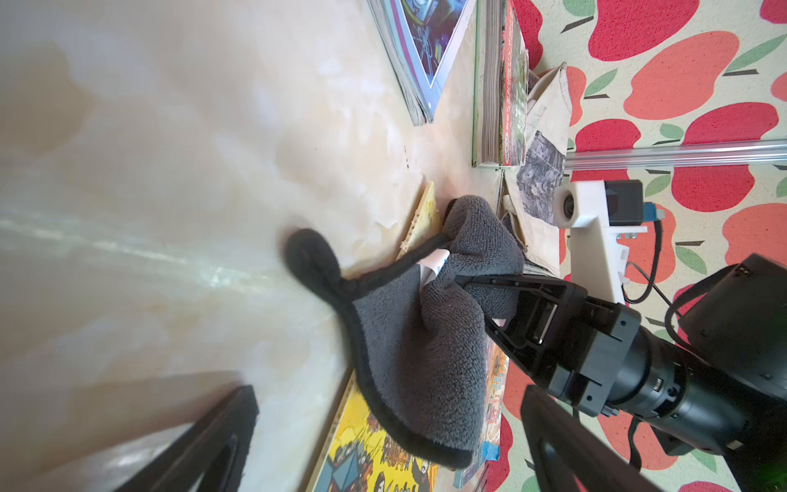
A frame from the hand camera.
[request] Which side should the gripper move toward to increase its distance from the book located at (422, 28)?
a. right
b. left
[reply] b
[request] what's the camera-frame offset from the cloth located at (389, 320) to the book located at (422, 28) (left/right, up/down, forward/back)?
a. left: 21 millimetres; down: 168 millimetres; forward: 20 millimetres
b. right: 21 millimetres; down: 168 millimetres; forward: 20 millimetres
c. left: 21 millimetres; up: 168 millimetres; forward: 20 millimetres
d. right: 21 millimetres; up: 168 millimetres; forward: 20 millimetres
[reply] d
